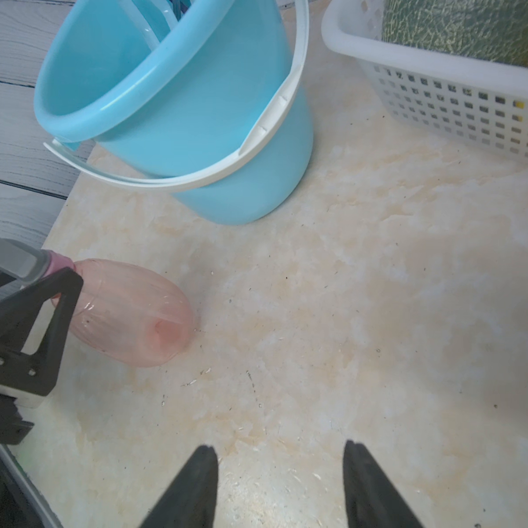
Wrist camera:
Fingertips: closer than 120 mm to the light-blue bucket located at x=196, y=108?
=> No.
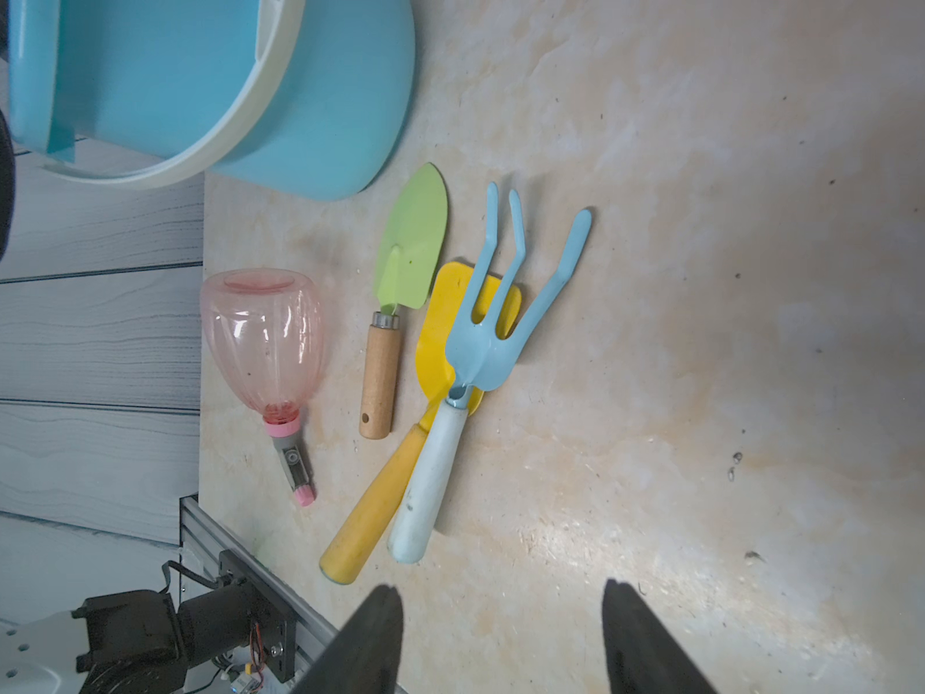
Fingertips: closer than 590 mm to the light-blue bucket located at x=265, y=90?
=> Yes.
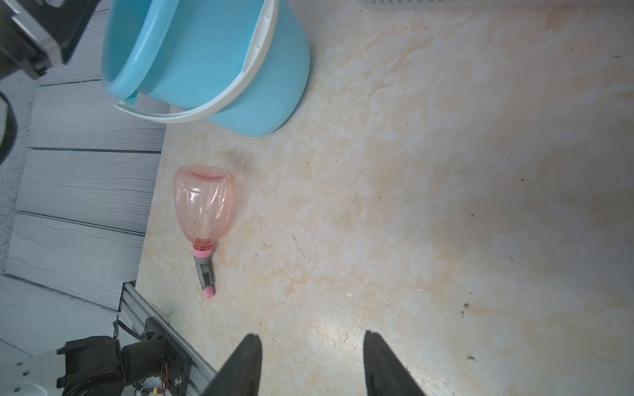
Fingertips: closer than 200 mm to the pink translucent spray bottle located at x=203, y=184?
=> No.
